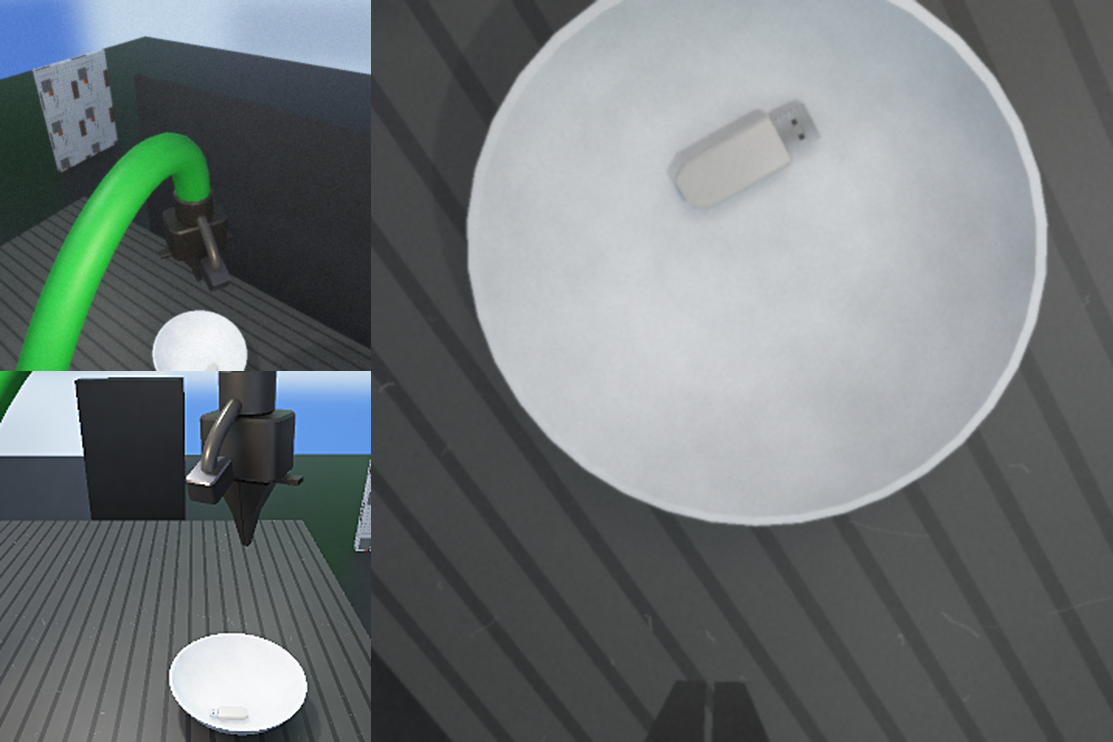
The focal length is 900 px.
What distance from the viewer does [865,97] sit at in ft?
0.938

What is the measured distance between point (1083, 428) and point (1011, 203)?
109 millimetres

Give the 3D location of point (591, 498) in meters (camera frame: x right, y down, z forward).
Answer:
(-0.059, 0.050, 0.355)

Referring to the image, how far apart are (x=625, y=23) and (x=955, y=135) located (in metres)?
0.104

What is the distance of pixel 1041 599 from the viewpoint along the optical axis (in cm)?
36.4

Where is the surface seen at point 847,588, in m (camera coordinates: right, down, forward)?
(0.043, 0.088, 0.365)

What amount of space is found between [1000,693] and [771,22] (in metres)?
0.285

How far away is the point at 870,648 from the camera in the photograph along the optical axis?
375 millimetres

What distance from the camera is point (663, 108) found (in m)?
0.293

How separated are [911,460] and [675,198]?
0.119 m

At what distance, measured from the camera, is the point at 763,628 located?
0.373m

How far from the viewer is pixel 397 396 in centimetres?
34.3

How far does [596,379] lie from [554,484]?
6.4 centimetres

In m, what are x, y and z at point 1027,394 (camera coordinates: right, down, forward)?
(0.107, 0.009, 0.333)

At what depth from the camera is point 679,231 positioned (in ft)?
1.027

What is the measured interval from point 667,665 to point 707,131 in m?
0.221

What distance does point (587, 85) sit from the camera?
0.273 m

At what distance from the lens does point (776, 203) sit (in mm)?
308
